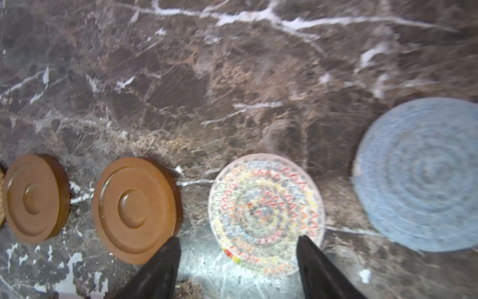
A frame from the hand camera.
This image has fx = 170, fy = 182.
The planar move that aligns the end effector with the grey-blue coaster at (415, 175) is 13.8 cm right and 1.3 cm up.
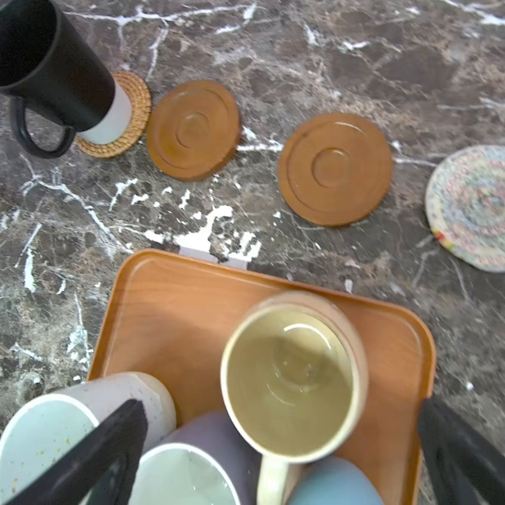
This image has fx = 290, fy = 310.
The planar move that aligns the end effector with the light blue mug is 3.8 cm right and 12.6 cm down.
